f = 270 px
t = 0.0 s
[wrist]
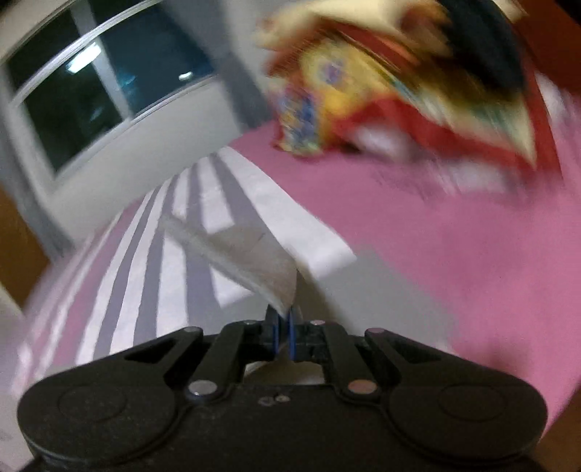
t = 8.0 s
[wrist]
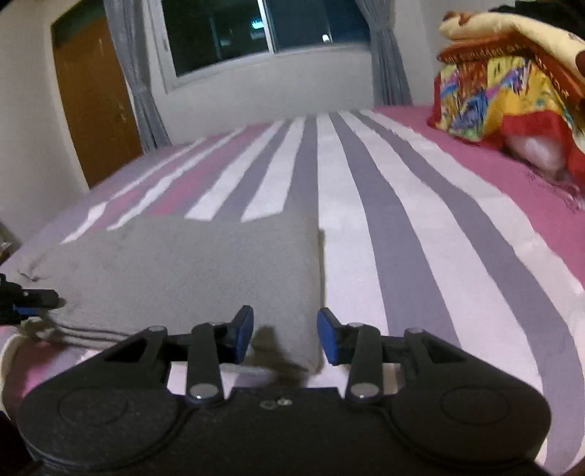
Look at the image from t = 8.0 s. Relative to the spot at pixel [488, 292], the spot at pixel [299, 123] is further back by 78.5 centimeters.
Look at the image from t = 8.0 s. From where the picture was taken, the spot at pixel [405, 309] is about 18.2 centimeters away.
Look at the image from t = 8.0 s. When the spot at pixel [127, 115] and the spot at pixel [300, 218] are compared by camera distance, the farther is the spot at pixel [127, 115].
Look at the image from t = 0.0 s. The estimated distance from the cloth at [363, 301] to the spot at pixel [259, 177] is 45.8 centimeters.
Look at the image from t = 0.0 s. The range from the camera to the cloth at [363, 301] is 24.9 centimeters.
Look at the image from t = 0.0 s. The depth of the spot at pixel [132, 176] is 157.6 centimeters.
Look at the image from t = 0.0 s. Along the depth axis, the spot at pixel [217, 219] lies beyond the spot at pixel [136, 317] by 15.0 centimeters.
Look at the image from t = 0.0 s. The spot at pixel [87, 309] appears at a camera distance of 49.5 centimeters.
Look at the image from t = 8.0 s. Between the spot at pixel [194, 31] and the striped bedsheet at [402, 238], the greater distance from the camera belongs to the spot at pixel [194, 31].
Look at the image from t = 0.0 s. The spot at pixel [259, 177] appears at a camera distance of 62.6 centimeters.
